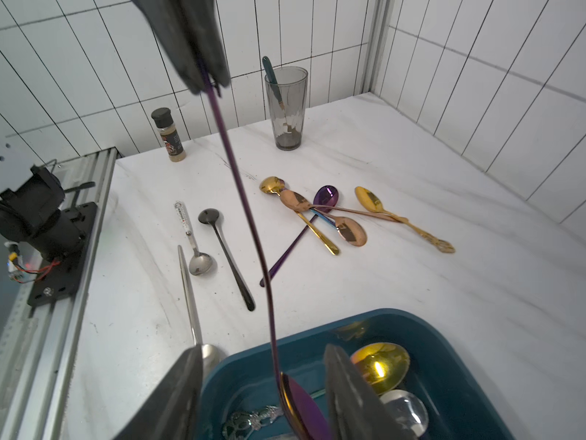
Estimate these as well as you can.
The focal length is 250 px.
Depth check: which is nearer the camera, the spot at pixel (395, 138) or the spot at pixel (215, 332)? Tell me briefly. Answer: The spot at pixel (215, 332), I think.
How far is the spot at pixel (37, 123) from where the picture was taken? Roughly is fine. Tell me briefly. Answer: Roughly 50 centimetres.
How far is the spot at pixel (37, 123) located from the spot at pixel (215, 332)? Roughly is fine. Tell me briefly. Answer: 63 centimetres
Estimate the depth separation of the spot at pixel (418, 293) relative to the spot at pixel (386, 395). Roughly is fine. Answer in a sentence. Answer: It's 9 centimetres deeper.
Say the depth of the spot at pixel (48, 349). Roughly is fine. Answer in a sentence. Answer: That's 29 centimetres.
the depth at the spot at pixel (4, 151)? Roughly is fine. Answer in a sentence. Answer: That's 29 centimetres.
